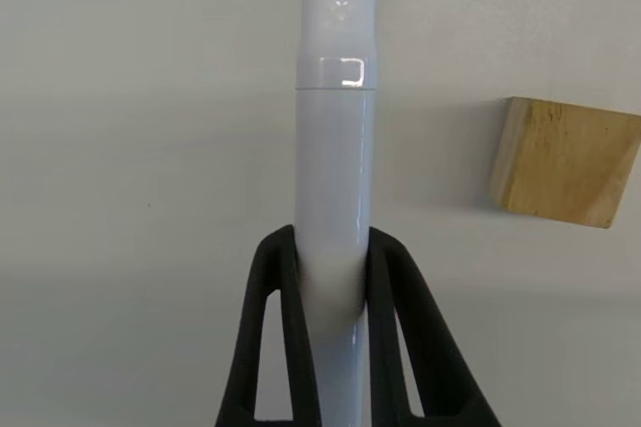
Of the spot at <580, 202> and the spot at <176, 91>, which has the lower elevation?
The spot at <176, 91>.

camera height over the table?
156 millimetres.

